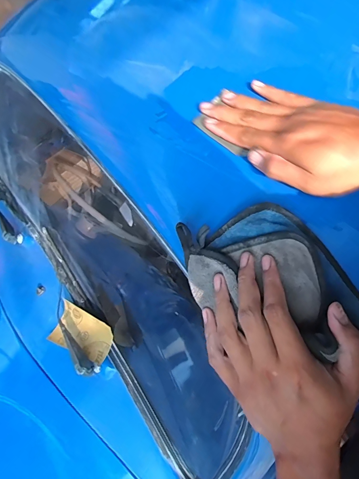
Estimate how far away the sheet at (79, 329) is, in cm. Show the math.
Opposite edges: (60, 316), (112, 344)
Real size ≈ 12.4 cm
Size in pixels = √((112 − 60)² + (344 − 316)²) = 59 px
Focal length ≈ 290 px
Distance from the camera = focal length × real size ÷ size in pixels = 290 × 12.4 ÷ 59 = 60.9 cm
